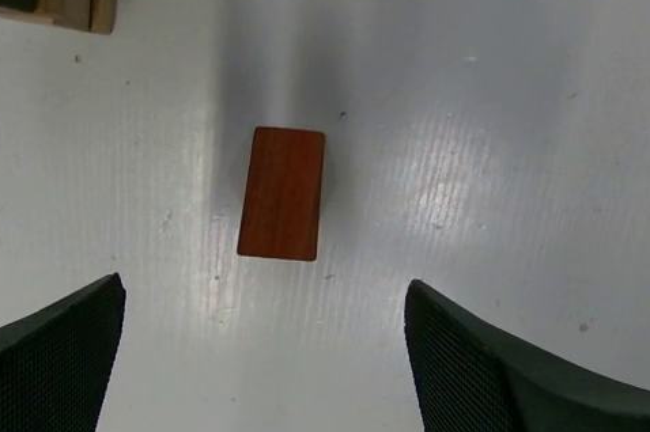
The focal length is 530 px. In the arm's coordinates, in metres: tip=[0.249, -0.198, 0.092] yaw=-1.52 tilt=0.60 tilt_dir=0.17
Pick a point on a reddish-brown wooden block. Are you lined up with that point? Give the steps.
Reddish-brown wooden block: pixel (286, 171)
Where the gripper would land if it went straight down: (278, 236)
Offset right in the picture ≈ 0.001 m
Offset up in the picture ≈ 0.020 m
Picture right, in the arm's axes = (cos(yaw), sin(yaw)) = (cos(-1.52), sin(-1.52)) = (0.051, -0.999)
Picture up, in the arm's axes = (-sin(yaw), cos(yaw)) = (0.999, 0.051)
Move = offset right × picture right + offset up × picture up = 0.001 × (0.051, -0.999) + 0.020 × (0.999, 0.051) = (0.020, 0.000) m
Target = tip + move = (0.249, -0.198) + (0.020, 0.000) = (0.269, -0.198) m
Distance to move = √(0.020² + 0.000²) = 0.02000 m
Lined up (within 0.02 m)? 0.02000 ≥ 0.02, so no
